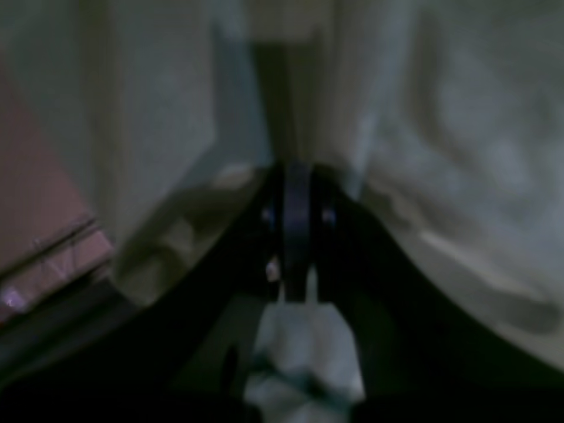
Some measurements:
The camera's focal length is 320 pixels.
What is the depth value of the spot at pixel (x=139, y=145)? Reply in plain English. The spot at pixel (x=139, y=145) sits 145 mm from the camera.
Which one is closer to the lens, the spot at pixel (x=93, y=120) or the spot at pixel (x=252, y=53), in this image? Reply in plain English. Comparing the spot at pixel (x=93, y=120) with the spot at pixel (x=252, y=53), the nearer to the camera is the spot at pixel (x=252, y=53).
So how far away from us is the spot at pixel (x=150, y=49) in this picture? Reply in plain English. The z-distance from the camera to the spot at pixel (x=150, y=49) is 131 mm.
How far is the spot at pixel (x=139, y=145) from the spot at pixel (x=117, y=62)? Reply in plain English. distance from the spot at pixel (x=139, y=145) to the spot at pixel (x=117, y=62) is roughly 34 mm
Quick sanity check: the spot at pixel (x=187, y=91) more than 90 mm out from the camera? True or false? true
Estimate the camera's range to the spot at pixel (x=117, y=62). Reply in plain English. The photo places the spot at pixel (x=117, y=62) at a depth of 136 mm.
depth from camera for the spot at pixel (x=168, y=106)
Reply in plain English. The depth of the spot at pixel (x=168, y=106) is 136 mm.
From the spot at pixel (x=150, y=49), how far is the spot at pixel (x=252, y=53)? Reply in plain English. The distance of the spot at pixel (x=150, y=49) from the spot at pixel (x=252, y=53) is about 43 mm.
